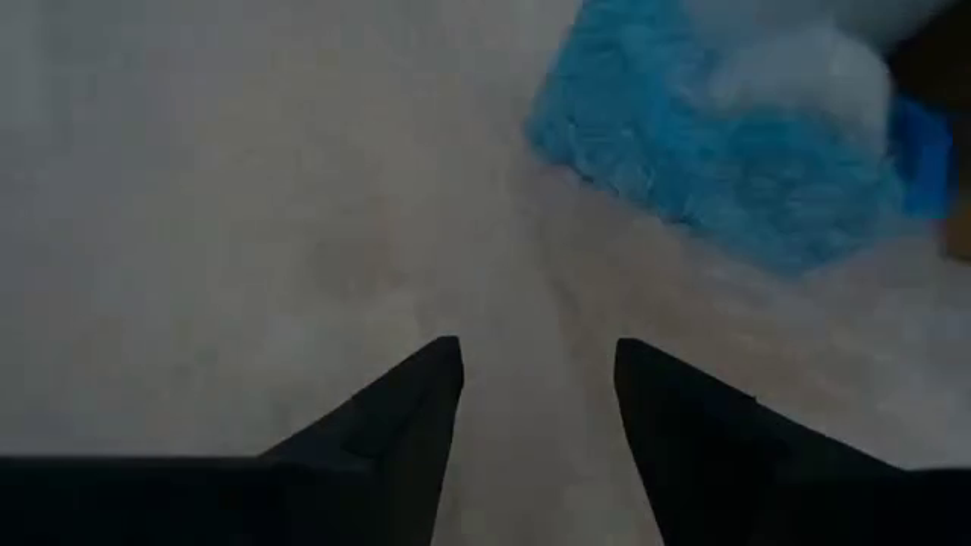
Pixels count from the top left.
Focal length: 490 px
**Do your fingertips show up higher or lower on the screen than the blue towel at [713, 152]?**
lower

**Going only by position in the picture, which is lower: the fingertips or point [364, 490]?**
point [364, 490]

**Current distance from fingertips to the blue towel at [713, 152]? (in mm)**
85 mm

